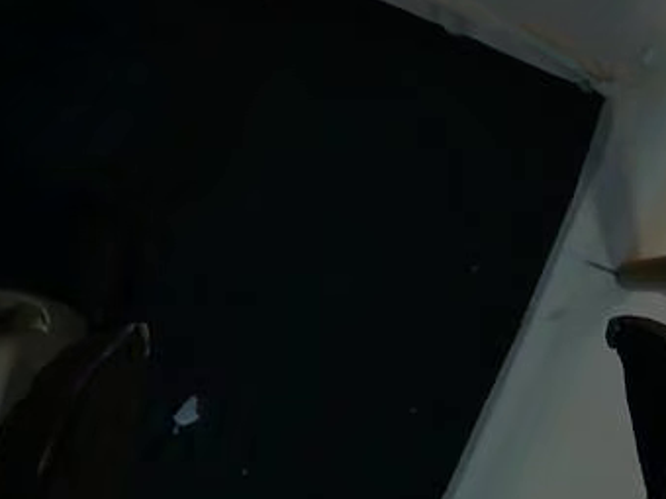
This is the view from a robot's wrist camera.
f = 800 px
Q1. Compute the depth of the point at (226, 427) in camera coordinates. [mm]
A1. It's about 654 mm away.

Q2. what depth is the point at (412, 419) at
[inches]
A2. Maybe 26.5 in.

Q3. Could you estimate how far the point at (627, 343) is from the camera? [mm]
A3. Approximately 108 mm.

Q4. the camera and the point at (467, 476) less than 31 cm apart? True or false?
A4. False.

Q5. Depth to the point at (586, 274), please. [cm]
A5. About 67.7 cm.

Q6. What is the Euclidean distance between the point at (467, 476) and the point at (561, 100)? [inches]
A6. About 13.0 in, straight-line.

